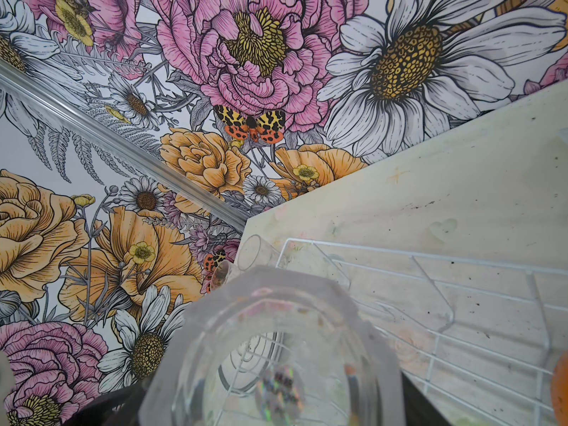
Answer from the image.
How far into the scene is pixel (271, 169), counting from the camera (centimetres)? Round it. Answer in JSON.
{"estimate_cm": 63}
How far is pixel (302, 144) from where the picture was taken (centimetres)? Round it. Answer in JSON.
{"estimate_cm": 54}
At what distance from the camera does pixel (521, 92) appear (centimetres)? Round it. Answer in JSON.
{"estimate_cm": 37}
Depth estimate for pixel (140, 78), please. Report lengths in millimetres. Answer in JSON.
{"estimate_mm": 495}
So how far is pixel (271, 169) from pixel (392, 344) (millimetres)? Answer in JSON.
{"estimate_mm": 453}
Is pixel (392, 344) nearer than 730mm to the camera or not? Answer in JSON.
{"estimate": true}
